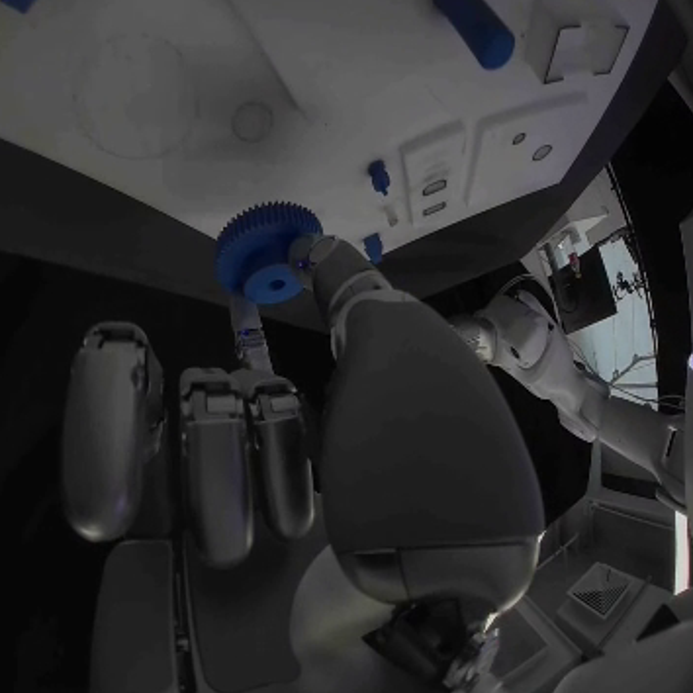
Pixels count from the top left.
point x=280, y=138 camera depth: 13.3 cm
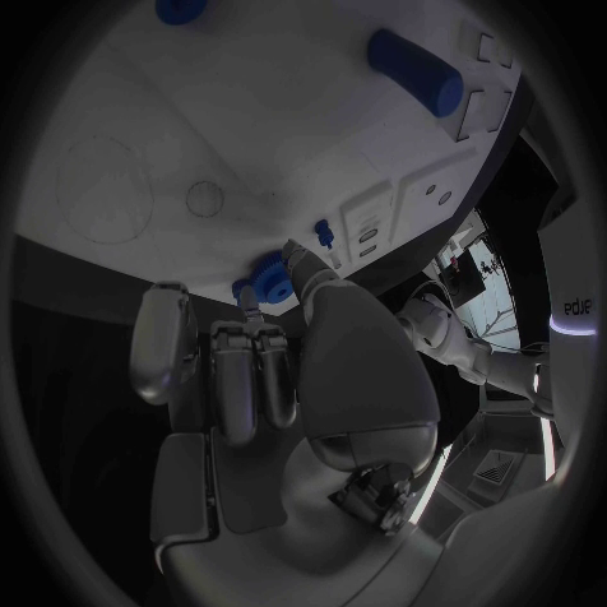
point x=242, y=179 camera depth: 7.8 cm
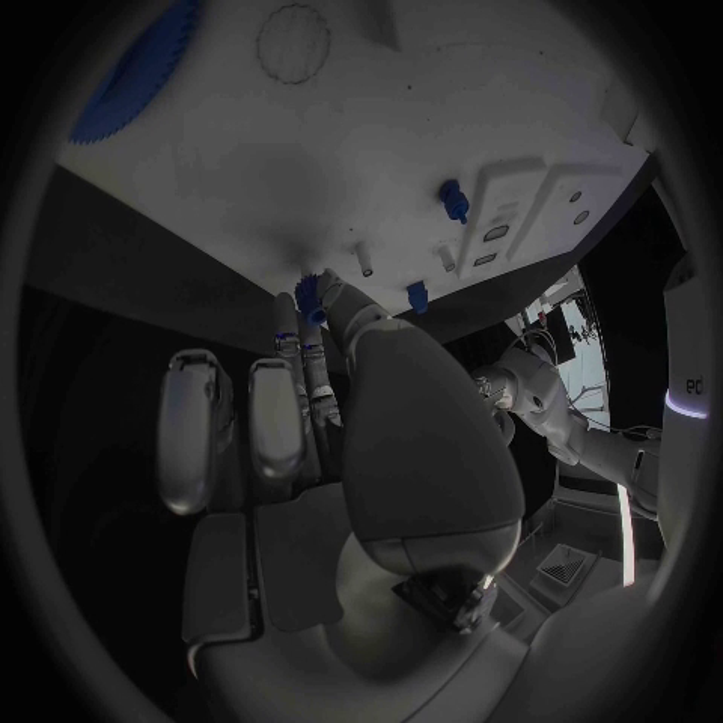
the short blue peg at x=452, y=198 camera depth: 9.5 cm
